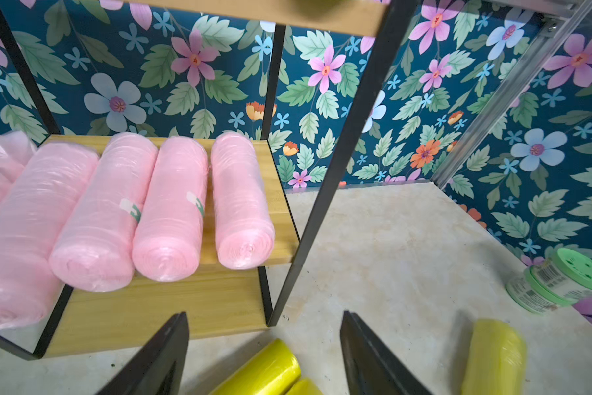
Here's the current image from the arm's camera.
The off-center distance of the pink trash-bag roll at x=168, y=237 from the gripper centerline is 6.6 centimeters to the left.
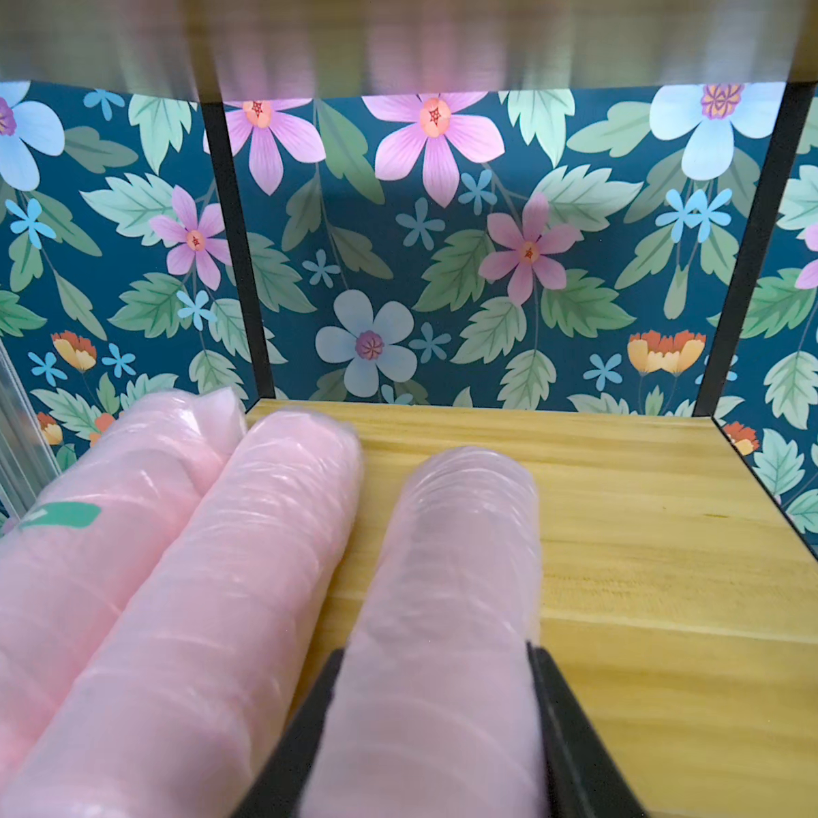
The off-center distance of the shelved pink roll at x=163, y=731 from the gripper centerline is 5.5 centimeters to the left.
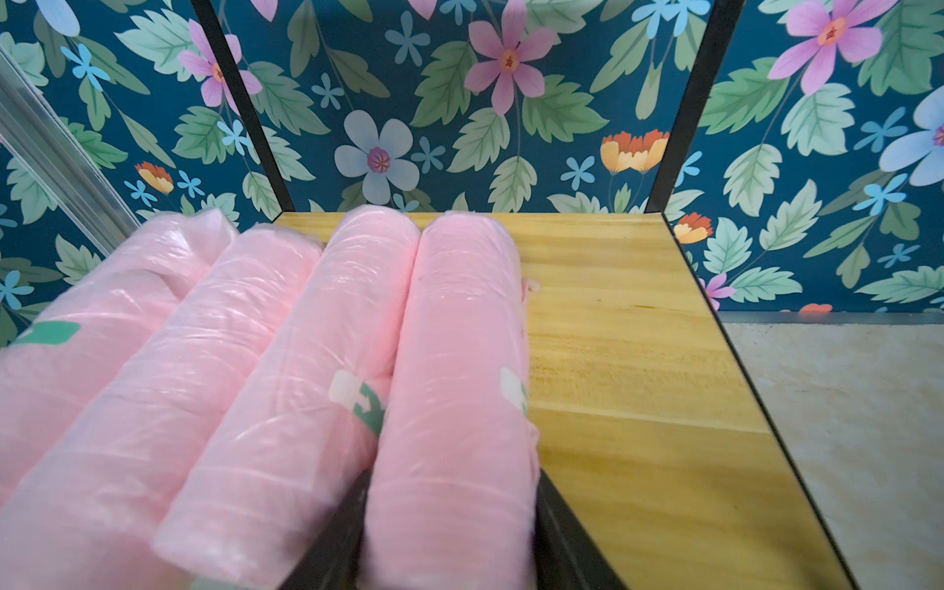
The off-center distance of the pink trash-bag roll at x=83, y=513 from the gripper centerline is 8.7 centimeters to the left.
